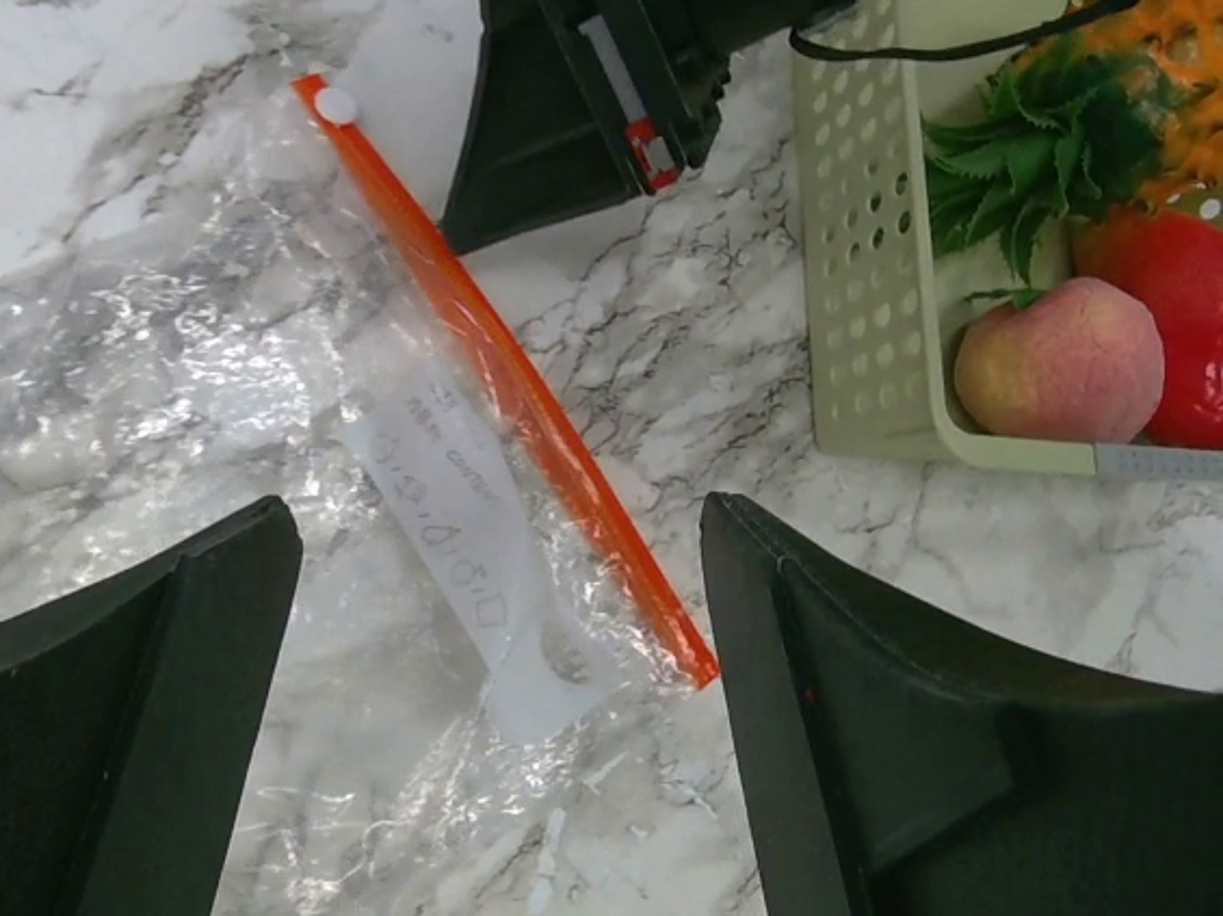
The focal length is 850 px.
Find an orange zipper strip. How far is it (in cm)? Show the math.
Location: (522, 397)
Edges: (309, 76), (711, 680)
Size in pixels = √((711 - 309)² + (680 - 76)²) = 726 px
True size ≈ 26.9 cm
Depth = focal length · true size / size in pixels = 850 · 26.9 / 726 = 31.5 cm
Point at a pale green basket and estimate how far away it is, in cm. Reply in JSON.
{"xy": [888, 315], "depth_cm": 30.7}
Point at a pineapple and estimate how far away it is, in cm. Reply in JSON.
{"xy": [1105, 113], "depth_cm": 32.9}
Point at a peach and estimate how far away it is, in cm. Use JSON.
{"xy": [1072, 364], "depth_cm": 31.7}
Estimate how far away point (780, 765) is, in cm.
10.6
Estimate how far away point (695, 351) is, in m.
0.348
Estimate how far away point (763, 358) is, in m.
0.355
